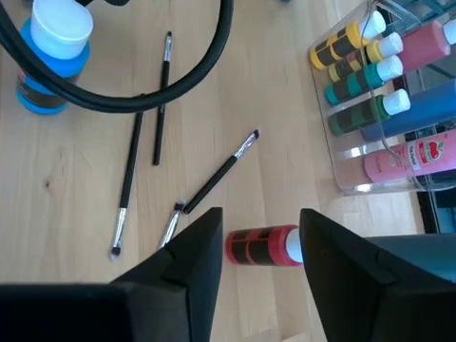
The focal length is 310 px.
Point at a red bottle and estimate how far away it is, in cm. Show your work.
Location: (261, 247)
Opposite edges: (264, 227), (264, 265)
Span in pixels = 265 - 227 = 38 px
Actual span: about 3.1 cm
Depth = focal length * actual span / span in pixels = 310 * 3.1 / 38 = 25.3 cm
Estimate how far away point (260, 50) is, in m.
0.393
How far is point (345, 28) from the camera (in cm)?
40.3
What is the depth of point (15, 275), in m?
0.198
